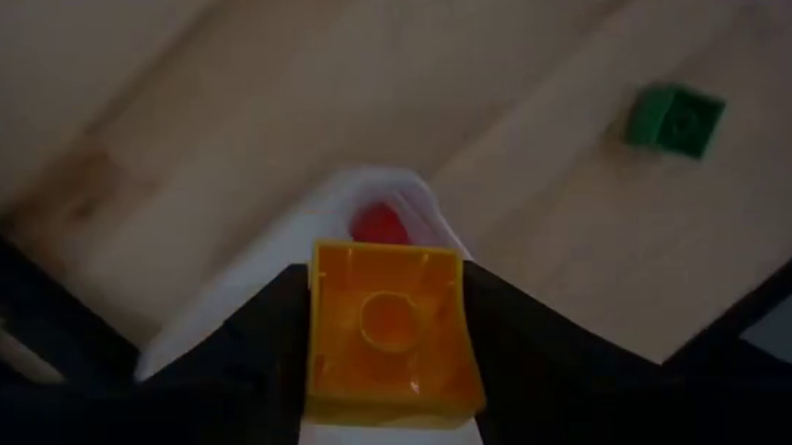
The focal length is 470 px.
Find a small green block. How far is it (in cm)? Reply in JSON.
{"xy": [677, 114], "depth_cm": 24.1}
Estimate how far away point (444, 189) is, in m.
0.26
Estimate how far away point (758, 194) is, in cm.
28.9
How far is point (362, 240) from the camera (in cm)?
25.4
